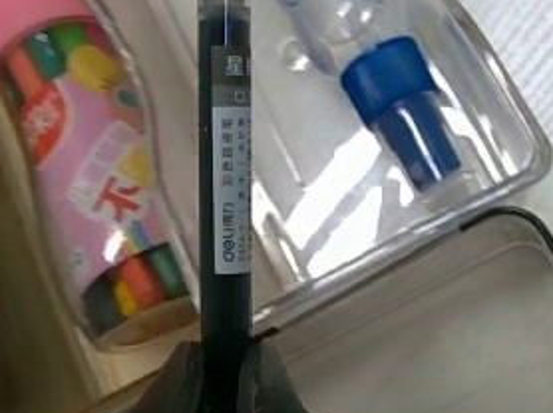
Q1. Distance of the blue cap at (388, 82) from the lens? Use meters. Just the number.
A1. 0.203

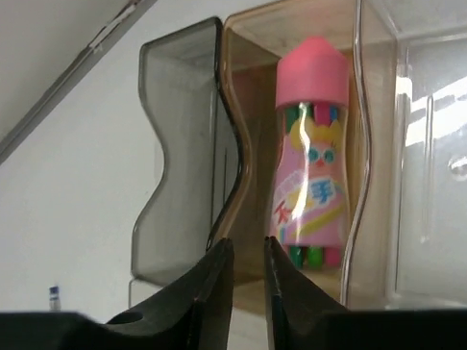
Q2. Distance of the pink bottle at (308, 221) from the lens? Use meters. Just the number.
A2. 0.198

